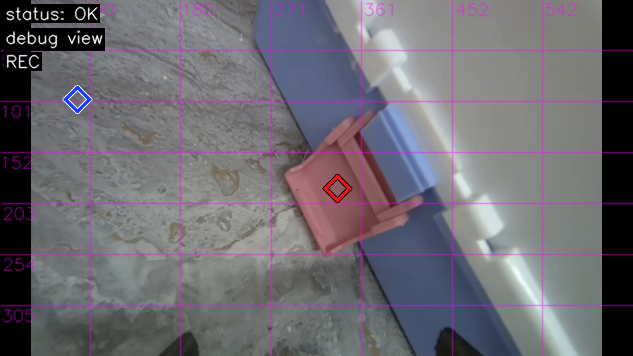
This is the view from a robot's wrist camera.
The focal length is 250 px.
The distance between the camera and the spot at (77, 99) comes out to 11.8 cm.
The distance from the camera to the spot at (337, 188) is 12.2 cm.
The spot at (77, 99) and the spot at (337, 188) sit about 12.6 cm from each other.
